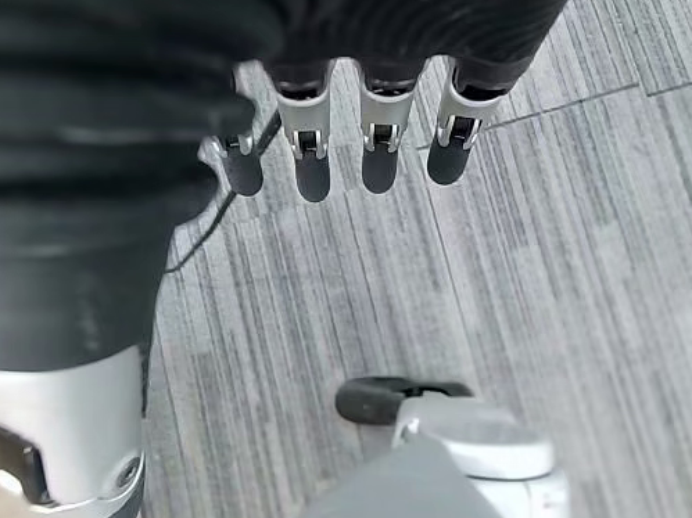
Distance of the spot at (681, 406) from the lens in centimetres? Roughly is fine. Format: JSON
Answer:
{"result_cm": 59}
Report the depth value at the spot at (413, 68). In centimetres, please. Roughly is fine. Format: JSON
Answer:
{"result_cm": 12}
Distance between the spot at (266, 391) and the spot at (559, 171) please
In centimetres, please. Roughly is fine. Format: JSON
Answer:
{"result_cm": 51}
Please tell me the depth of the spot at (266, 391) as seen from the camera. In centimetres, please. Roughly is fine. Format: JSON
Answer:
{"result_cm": 62}
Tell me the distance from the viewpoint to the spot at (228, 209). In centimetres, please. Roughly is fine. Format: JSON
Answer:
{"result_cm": 67}
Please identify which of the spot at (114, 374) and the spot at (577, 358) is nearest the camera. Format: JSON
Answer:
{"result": "spot at (114, 374)"}
